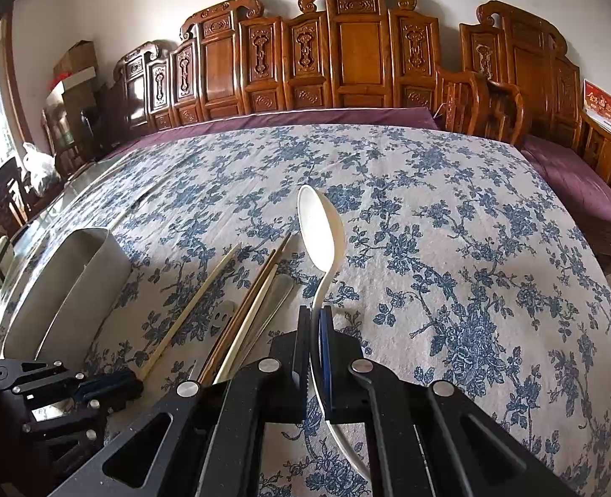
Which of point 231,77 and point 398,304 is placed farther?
point 231,77

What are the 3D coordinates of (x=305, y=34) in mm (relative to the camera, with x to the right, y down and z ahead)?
(-10, -955, 869)

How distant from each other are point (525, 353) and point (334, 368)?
0.172 meters

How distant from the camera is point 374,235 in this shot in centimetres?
24.6

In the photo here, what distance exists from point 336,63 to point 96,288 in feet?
3.775

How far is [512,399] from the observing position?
0.112 metres

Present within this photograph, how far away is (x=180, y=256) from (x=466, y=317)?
0.279 meters

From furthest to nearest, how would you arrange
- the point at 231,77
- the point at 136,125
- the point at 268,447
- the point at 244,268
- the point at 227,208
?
the point at 136,125 → the point at 231,77 → the point at 227,208 → the point at 244,268 → the point at 268,447

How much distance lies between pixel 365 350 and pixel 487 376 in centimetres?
9.3

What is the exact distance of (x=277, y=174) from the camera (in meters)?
0.361

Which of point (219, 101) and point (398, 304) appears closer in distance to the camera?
point (398, 304)

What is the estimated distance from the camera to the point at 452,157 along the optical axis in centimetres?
35.6

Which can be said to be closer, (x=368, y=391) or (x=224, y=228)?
(x=368, y=391)

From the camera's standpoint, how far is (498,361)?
137 mm

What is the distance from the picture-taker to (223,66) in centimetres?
103.0

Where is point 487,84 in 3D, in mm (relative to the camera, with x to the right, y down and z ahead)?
(419, -384, 402)

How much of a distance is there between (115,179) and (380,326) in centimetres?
66.3

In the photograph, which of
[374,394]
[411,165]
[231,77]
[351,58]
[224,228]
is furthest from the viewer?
[231,77]

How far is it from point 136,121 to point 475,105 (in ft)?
6.054

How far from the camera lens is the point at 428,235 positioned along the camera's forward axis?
237 millimetres

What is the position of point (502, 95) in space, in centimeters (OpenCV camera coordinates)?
(52.8, -41.9, 45.9)

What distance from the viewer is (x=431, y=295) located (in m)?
0.188

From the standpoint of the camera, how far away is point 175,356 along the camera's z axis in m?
0.176
